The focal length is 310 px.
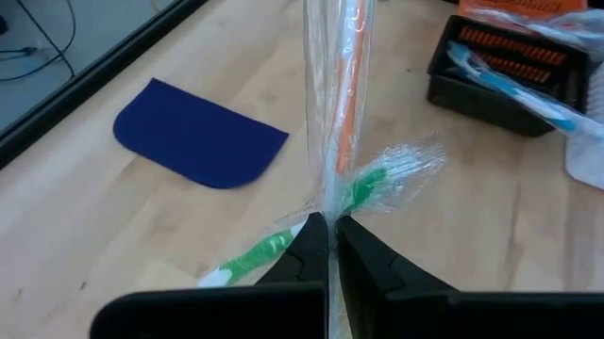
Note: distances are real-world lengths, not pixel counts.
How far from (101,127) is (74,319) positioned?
20.3cm

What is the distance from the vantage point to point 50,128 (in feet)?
1.120

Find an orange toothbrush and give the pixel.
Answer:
[352, 89]

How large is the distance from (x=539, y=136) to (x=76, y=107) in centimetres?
53.2

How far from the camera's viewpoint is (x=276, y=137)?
33.9cm

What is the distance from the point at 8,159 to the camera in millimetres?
316

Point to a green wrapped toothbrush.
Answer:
[363, 191]

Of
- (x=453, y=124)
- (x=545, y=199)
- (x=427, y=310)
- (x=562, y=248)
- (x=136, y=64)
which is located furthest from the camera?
(x=136, y=64)

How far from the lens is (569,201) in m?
0.305

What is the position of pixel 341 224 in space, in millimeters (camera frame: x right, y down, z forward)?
(12, 16, 97)

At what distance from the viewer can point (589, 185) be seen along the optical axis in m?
0.313

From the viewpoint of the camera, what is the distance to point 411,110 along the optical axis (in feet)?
1.194

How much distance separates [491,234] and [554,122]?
0.376 feet

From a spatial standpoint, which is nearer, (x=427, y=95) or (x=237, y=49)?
(x=427, y=95)

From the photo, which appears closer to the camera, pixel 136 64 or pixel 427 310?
pixel 427 310

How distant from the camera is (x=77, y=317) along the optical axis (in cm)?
24.4

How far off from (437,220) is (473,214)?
0.038m

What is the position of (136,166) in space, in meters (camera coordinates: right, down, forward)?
(-0.176, -0.007, 0.319)

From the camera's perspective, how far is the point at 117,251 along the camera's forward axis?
0.894ft
